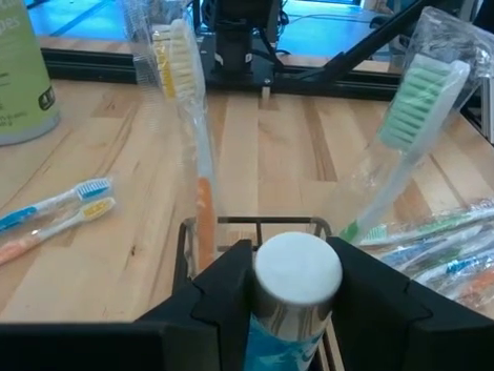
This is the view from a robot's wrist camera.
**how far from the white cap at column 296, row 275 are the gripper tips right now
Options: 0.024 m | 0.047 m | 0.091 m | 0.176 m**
0.024 m

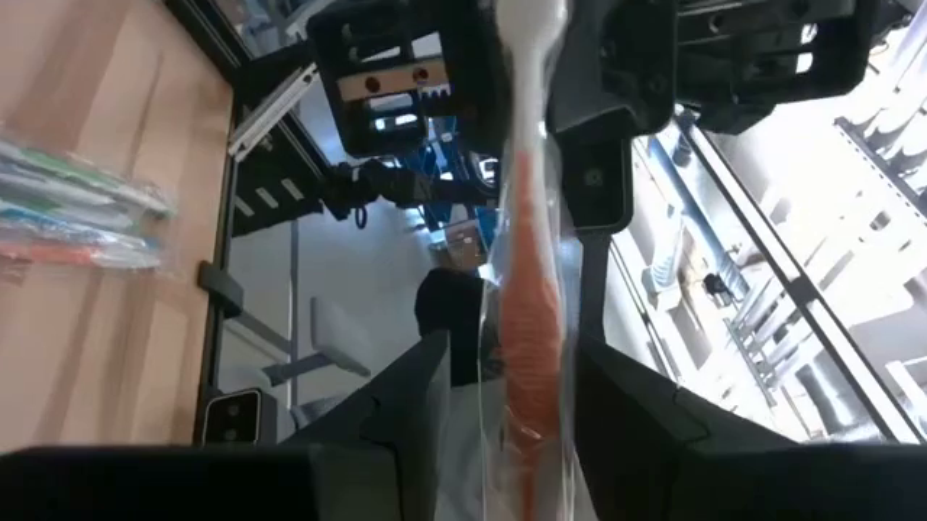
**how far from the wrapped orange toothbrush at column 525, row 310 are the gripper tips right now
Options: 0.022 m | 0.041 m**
0.022 m

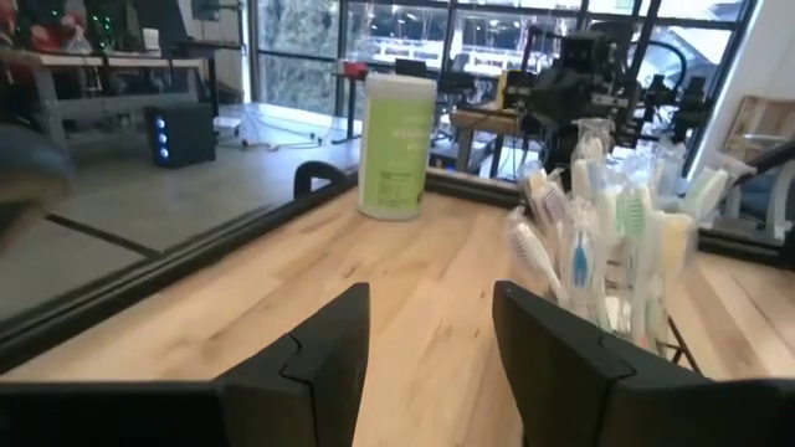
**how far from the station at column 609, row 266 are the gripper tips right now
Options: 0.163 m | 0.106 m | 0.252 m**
0.163 m

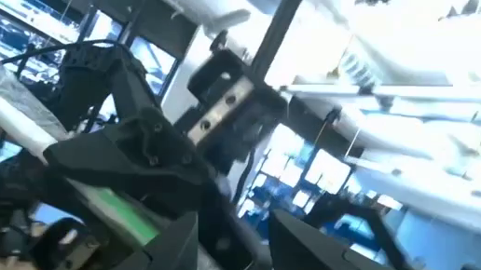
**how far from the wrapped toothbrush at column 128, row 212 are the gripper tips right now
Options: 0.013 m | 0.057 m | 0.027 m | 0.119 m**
0.057 m

